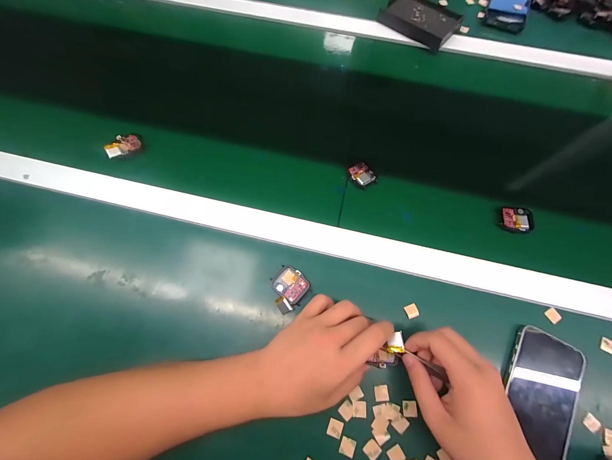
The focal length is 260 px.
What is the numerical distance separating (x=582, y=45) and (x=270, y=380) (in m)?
0.804

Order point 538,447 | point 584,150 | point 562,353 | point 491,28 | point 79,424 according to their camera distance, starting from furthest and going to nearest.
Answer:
point 584,150
point 491,28
point 562,353
point 538,447
point 79,424

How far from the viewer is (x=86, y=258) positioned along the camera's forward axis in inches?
20.48

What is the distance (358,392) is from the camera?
0.296 metres

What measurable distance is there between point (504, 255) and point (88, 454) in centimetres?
71.6

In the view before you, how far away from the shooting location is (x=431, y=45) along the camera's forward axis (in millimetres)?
482

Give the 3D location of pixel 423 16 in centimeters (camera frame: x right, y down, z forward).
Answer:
(22.6, -40.8, 49.4)

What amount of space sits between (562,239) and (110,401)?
69.4 cm

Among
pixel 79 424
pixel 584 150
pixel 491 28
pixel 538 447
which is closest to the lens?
pixel 79 424

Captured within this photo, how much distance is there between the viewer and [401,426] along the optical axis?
286 mm

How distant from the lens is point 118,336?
0.327 meters

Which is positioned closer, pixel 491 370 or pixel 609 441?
pixel 491 370

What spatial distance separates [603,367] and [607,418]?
0.054 m

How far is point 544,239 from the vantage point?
487 mm

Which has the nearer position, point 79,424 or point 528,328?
point 79,424

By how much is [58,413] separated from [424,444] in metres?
0.362

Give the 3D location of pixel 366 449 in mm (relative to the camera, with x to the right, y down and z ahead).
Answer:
(66, 238, 280)

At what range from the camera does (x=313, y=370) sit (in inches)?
9.67

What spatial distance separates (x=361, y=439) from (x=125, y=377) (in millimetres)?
256

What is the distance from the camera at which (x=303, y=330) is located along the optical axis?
266 mm

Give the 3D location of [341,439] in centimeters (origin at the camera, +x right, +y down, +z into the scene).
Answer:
(3.9, 22.9, 28.2)

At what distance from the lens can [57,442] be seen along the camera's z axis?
8.53 inches

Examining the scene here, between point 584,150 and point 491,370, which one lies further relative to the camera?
point 584,150
